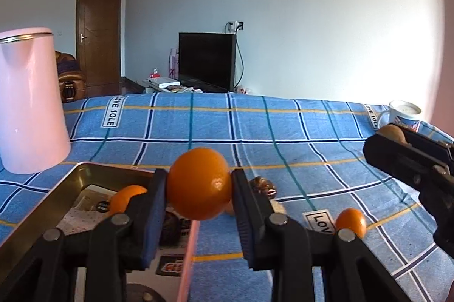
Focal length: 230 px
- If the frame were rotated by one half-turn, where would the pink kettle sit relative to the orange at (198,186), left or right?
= right
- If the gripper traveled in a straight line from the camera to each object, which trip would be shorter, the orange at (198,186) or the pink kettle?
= the orange
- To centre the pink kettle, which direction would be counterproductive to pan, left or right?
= right
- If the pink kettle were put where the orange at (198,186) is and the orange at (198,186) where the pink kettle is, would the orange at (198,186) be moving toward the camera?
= no
